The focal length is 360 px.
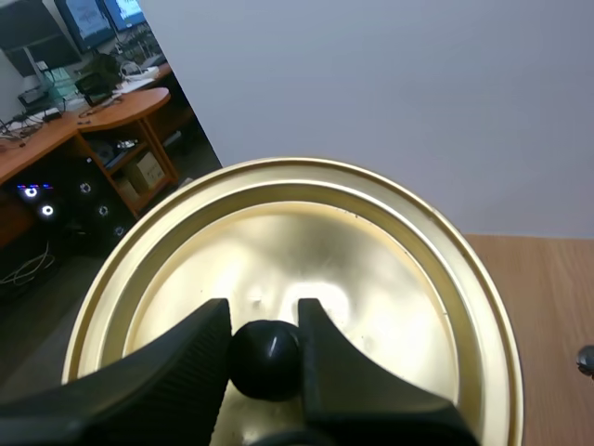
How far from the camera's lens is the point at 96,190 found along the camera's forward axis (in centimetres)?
194.1

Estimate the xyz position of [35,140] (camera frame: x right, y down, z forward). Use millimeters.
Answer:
(-1428, -434, 1905)

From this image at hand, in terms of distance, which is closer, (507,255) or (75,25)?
(507,255)

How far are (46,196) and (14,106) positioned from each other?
730mm

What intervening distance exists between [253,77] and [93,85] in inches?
85.47

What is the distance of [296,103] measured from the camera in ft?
1.740

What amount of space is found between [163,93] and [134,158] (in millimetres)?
537

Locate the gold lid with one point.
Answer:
(297, 252)

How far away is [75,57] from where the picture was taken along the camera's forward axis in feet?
7.205

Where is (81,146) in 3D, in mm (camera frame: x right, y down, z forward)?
(-1188, -405, 1911)

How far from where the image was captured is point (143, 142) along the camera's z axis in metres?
2.281

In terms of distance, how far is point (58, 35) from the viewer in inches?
83.41

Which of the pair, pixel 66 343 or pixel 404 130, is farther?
pixel 66 343

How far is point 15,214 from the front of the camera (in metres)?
2.063

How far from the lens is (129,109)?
1879mm

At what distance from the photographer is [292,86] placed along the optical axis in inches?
20.22

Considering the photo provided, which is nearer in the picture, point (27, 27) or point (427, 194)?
point (427, 194)

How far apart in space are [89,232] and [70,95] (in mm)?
969
